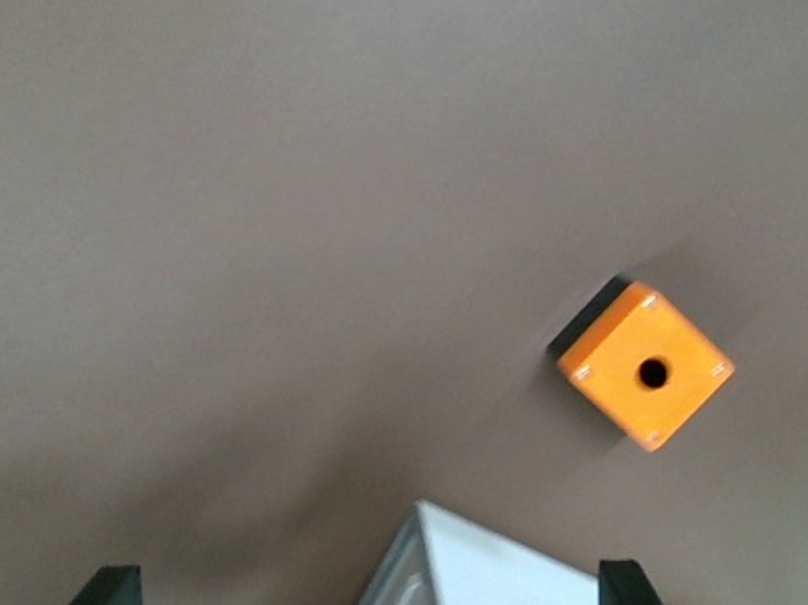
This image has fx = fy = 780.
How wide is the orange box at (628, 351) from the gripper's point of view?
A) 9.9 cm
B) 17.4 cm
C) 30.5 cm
A)
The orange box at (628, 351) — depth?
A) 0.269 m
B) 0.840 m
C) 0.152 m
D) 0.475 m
D)
